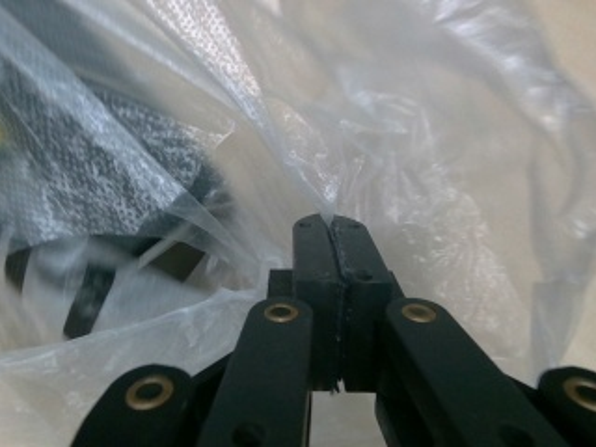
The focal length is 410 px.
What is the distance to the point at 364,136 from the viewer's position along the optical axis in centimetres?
16.7

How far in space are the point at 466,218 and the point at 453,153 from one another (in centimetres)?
2.8

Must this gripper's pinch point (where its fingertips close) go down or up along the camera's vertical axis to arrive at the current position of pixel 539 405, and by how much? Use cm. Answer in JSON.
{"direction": "down", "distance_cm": 1.9}

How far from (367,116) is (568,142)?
8.1cm

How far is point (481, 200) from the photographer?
16.4 centimetres

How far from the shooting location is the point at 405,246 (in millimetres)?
155

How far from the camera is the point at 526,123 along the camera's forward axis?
0.17 meters

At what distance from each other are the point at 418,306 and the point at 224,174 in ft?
0.35

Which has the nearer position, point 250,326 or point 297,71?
point 250,326

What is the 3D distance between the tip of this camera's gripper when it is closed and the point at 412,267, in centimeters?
5.5

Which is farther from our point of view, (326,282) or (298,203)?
(298,203)

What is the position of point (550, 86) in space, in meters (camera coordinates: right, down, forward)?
(0.106, -0.058, 0.172)

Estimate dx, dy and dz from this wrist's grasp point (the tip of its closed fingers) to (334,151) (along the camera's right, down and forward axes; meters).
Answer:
(0.008, -0.035, 0.051)

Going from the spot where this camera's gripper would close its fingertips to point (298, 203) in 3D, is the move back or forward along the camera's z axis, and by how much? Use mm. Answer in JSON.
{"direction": "forward", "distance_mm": 41}

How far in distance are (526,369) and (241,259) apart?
0.333 ft

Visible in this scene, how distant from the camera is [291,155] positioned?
0.16 meters

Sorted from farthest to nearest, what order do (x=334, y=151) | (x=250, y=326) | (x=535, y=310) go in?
(x=334, y=151), (x=535, y=310), (x=250, y=326)

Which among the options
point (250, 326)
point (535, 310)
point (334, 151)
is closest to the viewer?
point (250, 326)

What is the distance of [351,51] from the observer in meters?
0.18

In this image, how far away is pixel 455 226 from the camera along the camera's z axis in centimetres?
16.0

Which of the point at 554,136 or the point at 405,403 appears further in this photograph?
the point at 554,136

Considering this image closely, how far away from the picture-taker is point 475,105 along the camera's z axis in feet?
0.57

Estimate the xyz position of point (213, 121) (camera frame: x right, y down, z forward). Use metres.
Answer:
(-0.035, -0.042, 0.165)

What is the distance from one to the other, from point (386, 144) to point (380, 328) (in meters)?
0.11

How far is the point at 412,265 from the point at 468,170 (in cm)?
4.8

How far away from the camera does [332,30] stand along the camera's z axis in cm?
18.1

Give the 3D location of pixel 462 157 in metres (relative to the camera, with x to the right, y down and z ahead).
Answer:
(0.068, -0.027, 0.168)
